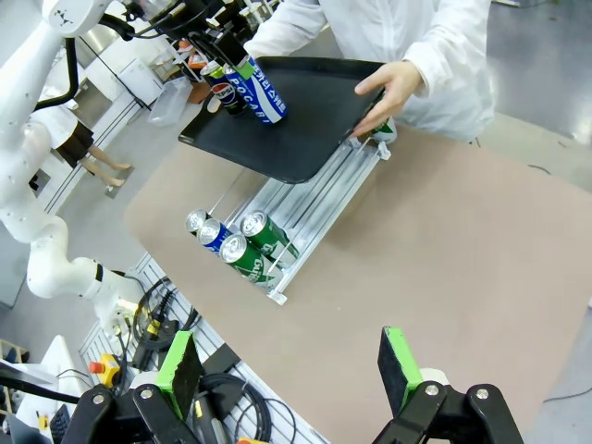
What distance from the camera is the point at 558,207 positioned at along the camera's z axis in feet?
1.522

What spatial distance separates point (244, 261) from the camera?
0.526 metres

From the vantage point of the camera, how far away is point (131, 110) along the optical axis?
4.050m

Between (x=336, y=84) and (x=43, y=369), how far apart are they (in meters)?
1.374

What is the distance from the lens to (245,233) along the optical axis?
0.534 meters

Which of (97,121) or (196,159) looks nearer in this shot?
(196,159)

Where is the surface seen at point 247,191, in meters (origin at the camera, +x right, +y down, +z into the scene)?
(-0.118, -0.089, 0.800)

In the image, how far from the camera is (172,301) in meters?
0.929

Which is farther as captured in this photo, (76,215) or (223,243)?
(76,215)

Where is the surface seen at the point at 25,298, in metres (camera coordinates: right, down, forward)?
(-3.480, 0.892, 3.234)

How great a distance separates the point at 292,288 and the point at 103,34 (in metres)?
4.450

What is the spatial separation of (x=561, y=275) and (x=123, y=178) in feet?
12.167

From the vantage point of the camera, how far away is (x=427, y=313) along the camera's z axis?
0.491 m

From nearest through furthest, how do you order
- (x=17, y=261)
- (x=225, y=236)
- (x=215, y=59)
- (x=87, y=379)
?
(x=215, y=59), (x=225, y=236), (x=87, y=379), (x=17, y=261)

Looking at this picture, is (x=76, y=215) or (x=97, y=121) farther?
(x=97, y=121)

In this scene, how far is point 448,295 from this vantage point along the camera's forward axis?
1.610 feet

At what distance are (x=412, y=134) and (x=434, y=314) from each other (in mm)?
391

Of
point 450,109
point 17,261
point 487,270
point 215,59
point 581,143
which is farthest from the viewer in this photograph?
point 17,261

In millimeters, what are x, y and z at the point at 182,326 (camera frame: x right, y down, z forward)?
(-314, 271, 864)

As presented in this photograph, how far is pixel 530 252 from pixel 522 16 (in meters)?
2.847

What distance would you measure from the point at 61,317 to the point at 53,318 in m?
0.204

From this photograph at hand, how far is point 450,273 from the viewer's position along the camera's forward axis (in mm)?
506

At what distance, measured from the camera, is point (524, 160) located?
144.7cm
